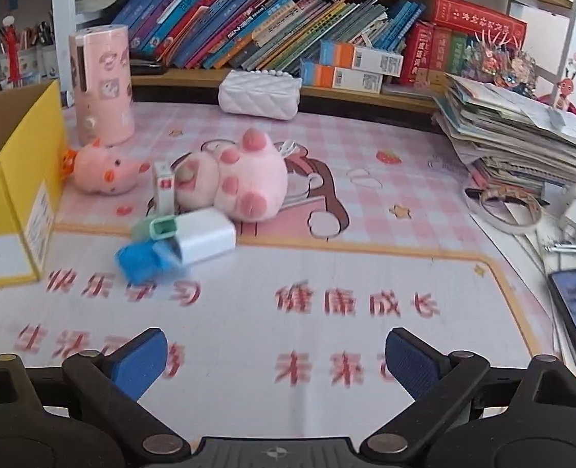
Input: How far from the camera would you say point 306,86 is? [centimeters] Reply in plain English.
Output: In camera coordinates, point 306,86 has a depth of 63 cm.
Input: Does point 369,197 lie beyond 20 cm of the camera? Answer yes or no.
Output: yes
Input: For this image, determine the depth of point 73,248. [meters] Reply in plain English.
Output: Seen from the camera, point 73,248 lies at a depth of 0.31 m.
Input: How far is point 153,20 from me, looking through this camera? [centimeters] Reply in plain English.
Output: The distance from the camera to point 153,20 is 60 cm.
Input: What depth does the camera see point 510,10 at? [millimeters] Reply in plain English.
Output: The depth of point 510,10 is 686 mm.
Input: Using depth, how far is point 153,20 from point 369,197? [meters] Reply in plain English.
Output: Point 369,197 lies at a distance from point 153,20 of about 0.53 m.
